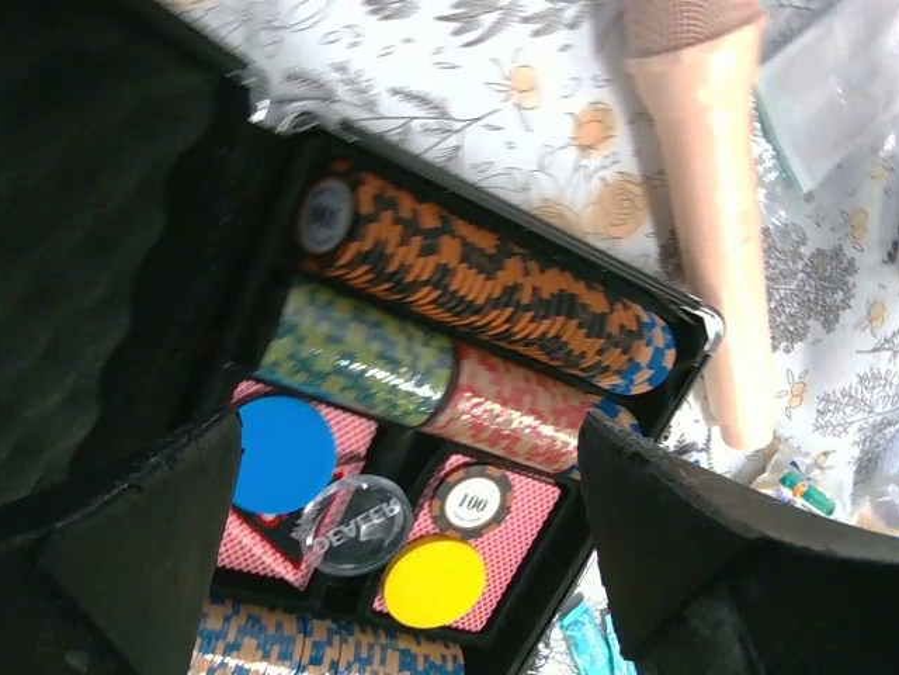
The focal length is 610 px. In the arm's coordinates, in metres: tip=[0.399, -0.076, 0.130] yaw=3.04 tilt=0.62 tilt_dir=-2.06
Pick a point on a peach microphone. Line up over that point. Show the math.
Peach microphone: at (693, 38)
Spot straight below the gripper: (353, 338)
Error right in the picture: about 0.123 m
Error up in the picture: about 0.103 m
Picture right, in the arm's axes = (cos(yaw), sin(yaw)) = (cos(3.04), sin(3.04)) = (-0.995, 0.101)
Picture up, in the arm's axes = (-sin(yaw), cos(yaw)) = (-0.101, -0.995)
Move = error right * picture right + error up * picture up = 0.123 * (-0.995, 0.101) + 0.103 * (-0.101, -0.995) = (-0.133, -0.090) m
Goal = tip + move = (0.399, -0.076) + (-0.133, -0.090) = (0.266, -0.166) m
Distance to move = sqrt((-0.133)^2 + (-0.090)^2) = 0.161 m
Lined up before moving (within 0.02 m)? 0.161 >= 0.02, so no
